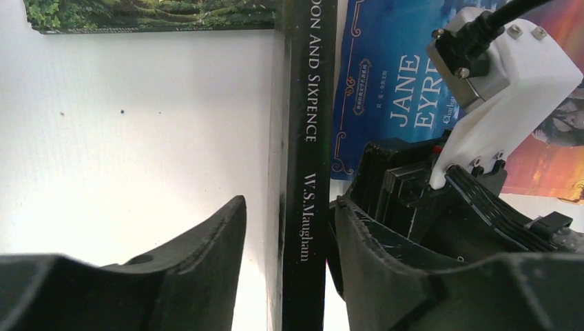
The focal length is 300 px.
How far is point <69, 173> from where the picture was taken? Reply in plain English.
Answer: The estimated depth of point <69, 173> from the camera is 24.1 cm.
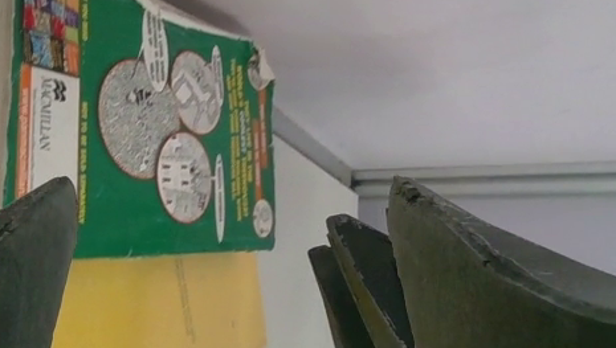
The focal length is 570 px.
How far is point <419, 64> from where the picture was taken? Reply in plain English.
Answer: The estimated depth of point <419, 64> from the camera is 40.5 cm.
